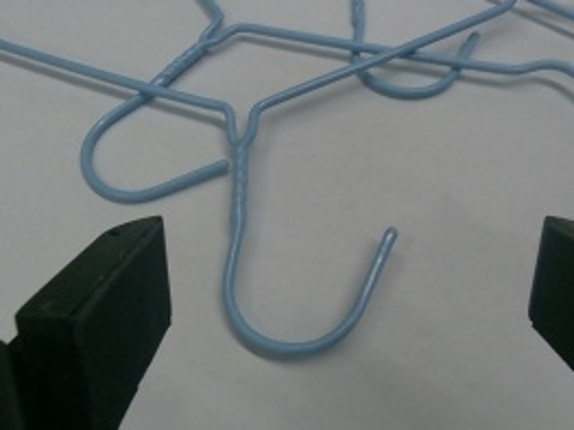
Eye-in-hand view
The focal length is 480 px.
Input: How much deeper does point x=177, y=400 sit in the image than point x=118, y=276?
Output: Around 7.7 cm
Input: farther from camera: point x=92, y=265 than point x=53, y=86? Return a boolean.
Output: False
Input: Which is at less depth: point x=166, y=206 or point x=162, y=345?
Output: Point x=162, y=345
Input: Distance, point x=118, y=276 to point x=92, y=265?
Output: Around 0.5 cm
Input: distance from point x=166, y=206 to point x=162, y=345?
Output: Around 5.4 cm
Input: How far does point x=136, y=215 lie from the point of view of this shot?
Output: Around 18.4 cm
